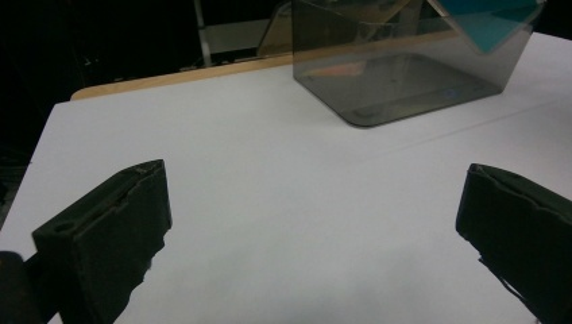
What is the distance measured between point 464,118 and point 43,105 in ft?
5.319

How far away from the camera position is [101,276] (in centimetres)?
6.1

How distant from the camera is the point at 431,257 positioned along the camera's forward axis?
18.0 cm

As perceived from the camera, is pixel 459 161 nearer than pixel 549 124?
Yes

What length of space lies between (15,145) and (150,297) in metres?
1.656

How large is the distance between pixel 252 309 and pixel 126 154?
0.631 ft

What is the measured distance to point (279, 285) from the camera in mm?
167

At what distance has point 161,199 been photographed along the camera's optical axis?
84 millimetres

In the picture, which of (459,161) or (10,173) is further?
(10,173)

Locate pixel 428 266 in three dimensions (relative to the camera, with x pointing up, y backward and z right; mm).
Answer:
(-62, -174, 85)

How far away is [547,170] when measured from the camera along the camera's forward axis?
241 millimetres

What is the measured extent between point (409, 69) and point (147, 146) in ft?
0.842

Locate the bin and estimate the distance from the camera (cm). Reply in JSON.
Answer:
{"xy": [405, 66], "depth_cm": 26.7}

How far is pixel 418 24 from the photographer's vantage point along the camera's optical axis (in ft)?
0.805

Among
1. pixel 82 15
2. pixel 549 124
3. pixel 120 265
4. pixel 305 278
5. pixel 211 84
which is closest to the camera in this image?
pixel 120 265

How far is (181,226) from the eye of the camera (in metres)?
0.203

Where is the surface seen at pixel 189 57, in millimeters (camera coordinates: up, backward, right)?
(584, -1623, -537)

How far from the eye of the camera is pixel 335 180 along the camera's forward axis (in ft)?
0.776
